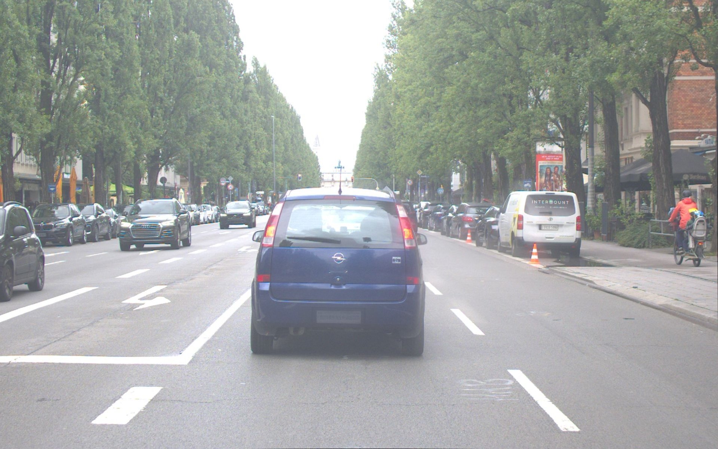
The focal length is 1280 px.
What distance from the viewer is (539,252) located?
3573cm

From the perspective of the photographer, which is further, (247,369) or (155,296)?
(155,296)

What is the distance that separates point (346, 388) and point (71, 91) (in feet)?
206

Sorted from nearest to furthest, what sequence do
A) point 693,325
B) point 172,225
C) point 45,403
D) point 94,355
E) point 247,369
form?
point 45,403 → point 247,369 → point 94,355 → point 693,325 → point 172,225

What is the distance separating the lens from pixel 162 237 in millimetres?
40903

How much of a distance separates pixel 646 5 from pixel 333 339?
22889 mm

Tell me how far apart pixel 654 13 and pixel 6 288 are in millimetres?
19132

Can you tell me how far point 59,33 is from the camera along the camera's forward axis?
71804mm

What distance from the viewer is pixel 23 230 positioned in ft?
65.9

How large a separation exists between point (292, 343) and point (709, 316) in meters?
7.25

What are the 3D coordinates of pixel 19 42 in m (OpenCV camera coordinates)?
(-14.09, -7.34, 53.51)

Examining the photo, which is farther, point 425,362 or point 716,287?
point 716,287

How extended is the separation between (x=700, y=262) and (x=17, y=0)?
1329 inches

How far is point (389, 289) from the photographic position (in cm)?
1140

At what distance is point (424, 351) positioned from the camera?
11693mm

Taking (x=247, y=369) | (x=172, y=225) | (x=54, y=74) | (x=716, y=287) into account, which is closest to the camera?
(x=247, y=369)

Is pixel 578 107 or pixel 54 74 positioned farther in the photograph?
pixel 54 74

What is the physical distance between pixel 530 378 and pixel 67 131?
2480 inches

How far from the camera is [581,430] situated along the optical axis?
28.8ft

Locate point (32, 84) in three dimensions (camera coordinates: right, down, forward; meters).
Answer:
(-16.18, -6.70, 63.98)

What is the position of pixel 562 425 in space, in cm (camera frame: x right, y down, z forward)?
(143, 142, 892)

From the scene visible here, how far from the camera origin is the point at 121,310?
1720 cm

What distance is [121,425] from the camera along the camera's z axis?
28.3ft
